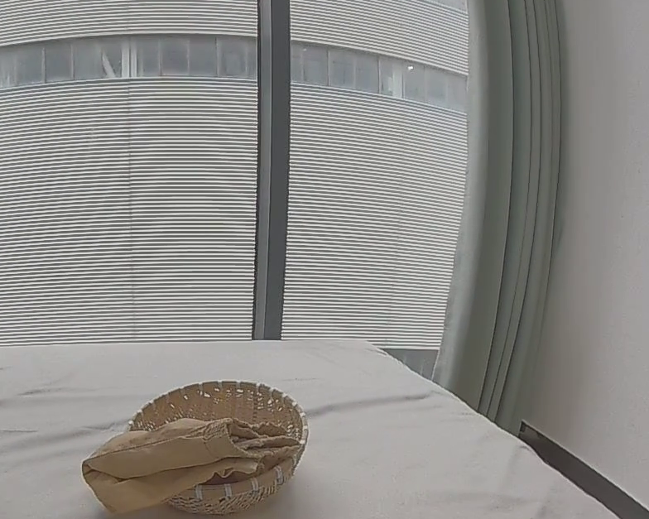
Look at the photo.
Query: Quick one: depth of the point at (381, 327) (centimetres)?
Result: 163.9 cm
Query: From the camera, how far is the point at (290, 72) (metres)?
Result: 1.453 m
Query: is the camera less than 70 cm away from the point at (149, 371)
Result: no
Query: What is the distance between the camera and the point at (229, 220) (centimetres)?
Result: 154.1 cm
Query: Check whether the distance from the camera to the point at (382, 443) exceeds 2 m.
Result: no
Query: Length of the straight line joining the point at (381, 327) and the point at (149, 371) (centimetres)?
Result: 91.2 cm
